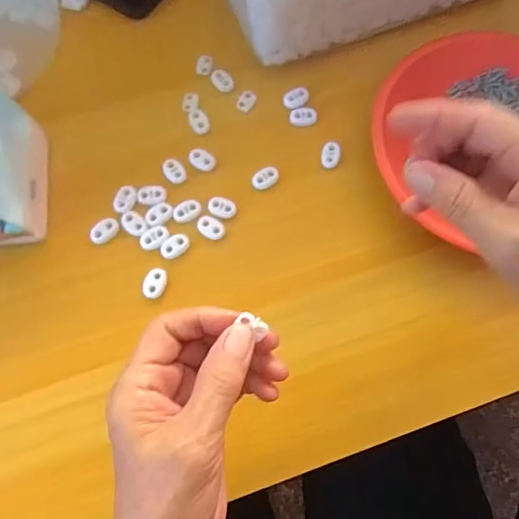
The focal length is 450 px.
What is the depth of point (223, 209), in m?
0.35
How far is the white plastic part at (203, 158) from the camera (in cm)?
36.4
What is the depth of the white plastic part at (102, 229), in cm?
34.5
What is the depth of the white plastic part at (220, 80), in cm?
38.8
